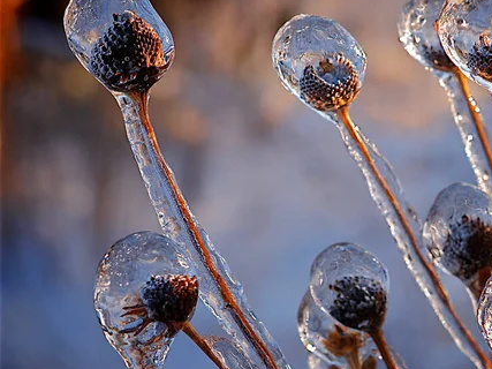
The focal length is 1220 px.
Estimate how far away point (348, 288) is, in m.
0.279
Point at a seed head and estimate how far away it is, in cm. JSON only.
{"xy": [128, 54], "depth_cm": 26.9}
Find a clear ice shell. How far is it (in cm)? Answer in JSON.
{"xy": [127, 294], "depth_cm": 25.0}
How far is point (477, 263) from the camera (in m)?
0.312
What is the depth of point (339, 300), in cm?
27.9
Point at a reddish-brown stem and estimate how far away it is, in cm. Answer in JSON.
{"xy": [489, 152], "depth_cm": 31.7}
